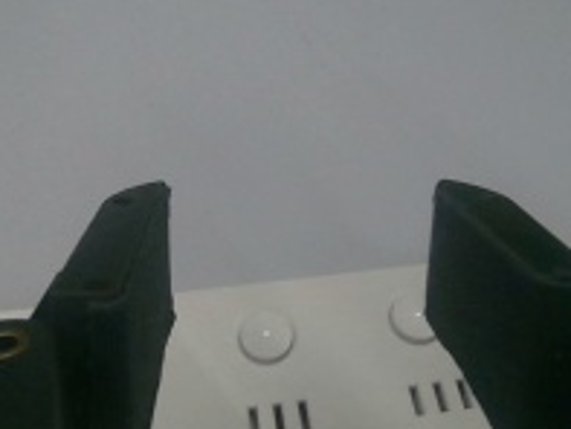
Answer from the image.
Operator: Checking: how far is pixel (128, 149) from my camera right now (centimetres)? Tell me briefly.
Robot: In this image, the depth of pixel (128, 149) is roughly 23.9 centimetres.
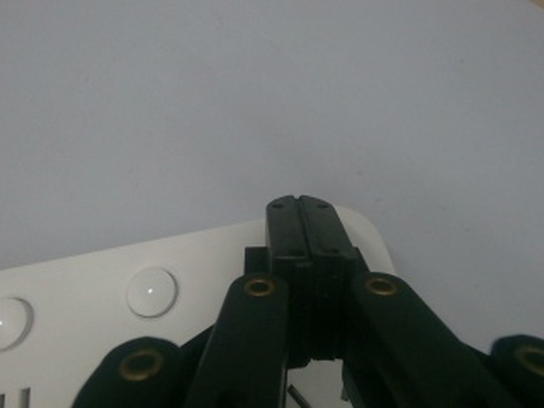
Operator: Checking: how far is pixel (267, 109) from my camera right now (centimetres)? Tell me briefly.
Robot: In this image, the depth of pixel (267, 109) is roughly 17.4 centimetres.
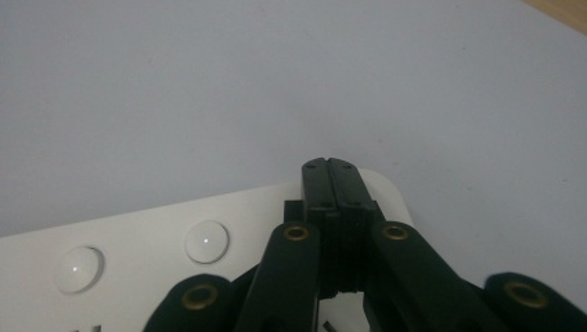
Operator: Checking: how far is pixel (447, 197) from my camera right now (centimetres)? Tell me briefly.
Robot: In this image, the depth of pixel (447, 197) is roughly 14.5 centimetres.
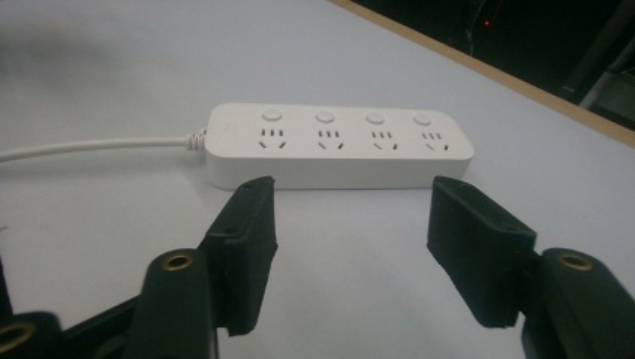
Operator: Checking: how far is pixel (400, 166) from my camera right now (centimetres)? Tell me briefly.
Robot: In this image, the depth of pixel (400, 166) is roughly 23.4 centimetres.
